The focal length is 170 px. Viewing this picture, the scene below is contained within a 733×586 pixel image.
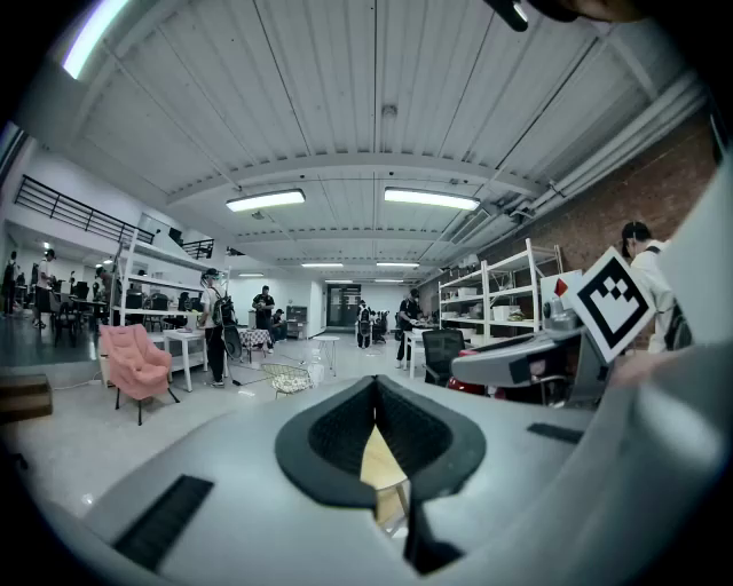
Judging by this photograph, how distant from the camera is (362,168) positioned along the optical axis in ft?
5.54

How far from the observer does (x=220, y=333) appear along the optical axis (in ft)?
6.43

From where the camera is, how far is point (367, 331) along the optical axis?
181.54 inches

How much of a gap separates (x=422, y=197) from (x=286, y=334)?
5.06 m

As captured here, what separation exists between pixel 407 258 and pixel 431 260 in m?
0.71

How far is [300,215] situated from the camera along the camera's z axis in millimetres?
2995

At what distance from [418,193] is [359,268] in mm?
3222

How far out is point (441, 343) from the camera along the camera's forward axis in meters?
1.72

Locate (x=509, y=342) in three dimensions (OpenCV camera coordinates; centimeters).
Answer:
(16.9, 6.3, 17.2)

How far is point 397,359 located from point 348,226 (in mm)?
3120

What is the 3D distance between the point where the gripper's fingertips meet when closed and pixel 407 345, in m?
3.51

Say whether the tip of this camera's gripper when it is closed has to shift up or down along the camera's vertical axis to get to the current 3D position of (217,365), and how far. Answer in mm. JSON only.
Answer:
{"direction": "down", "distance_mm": 1004}

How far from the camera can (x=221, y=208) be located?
2.44 m

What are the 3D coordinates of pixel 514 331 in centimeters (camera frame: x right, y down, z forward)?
(244.6, 67.7, 237.4)

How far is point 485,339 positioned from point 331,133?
3.41 m

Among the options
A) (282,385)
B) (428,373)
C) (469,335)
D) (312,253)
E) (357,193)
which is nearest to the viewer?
(282,385)

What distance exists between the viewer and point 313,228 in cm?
350.9

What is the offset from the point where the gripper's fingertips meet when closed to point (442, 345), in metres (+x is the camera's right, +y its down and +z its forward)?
(0.768, 0.518, 1.598)

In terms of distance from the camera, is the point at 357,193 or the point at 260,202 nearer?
the point at 260,202

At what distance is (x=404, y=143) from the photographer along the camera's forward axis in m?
1.50

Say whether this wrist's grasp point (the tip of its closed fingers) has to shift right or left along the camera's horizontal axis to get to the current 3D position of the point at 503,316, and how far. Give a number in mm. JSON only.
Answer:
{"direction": "right", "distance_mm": 1890}

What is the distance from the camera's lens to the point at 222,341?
1.97m

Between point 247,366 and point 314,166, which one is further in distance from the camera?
point 247,366

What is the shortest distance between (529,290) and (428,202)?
1676 mm

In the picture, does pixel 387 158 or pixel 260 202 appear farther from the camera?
pixel 260 202

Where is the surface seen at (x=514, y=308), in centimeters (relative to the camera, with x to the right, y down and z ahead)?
(210.1, 25.0, 206.7)

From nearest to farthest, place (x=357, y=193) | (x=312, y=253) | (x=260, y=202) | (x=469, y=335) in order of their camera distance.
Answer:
1. (x=260, y=202)
2. (x=357, y=193)
3. (x=469, y=335)
4. (x=312, y=253)
